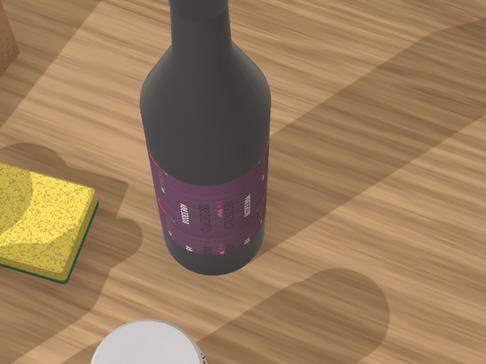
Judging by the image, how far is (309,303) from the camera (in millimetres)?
712

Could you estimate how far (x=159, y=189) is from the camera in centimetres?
63.0

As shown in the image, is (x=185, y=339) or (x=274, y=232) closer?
(x=185, y=339)

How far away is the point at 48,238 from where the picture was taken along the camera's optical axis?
27.83 inches

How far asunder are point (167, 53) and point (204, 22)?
59mm

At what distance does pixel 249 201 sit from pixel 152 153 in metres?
0.077

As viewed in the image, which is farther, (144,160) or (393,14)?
(393,14)

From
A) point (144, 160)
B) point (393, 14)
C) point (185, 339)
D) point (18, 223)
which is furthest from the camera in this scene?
point (393, 14)

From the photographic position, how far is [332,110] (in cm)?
78.3

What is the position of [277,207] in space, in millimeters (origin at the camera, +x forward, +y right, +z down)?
(746, 26, 19)

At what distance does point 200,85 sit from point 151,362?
162 mm

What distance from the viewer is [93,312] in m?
0.709

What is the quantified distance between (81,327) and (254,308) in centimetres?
12.4

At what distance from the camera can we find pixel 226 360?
0.694 metres

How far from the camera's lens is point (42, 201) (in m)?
0.720

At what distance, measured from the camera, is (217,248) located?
0.675 m

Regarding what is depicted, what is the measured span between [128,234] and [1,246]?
93 millimetres

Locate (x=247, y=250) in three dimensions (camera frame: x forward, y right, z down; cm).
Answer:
(70.4, 0.4, 4.9)

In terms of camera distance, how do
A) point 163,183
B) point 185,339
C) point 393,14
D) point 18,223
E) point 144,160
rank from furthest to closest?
point 393,14
point 144,160
point 18,223
point 163,183
point 185,339

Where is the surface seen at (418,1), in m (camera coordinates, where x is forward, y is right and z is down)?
(0.830, 0.147, -0.152)

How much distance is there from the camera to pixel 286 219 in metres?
0.742

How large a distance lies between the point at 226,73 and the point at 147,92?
5.7 cm
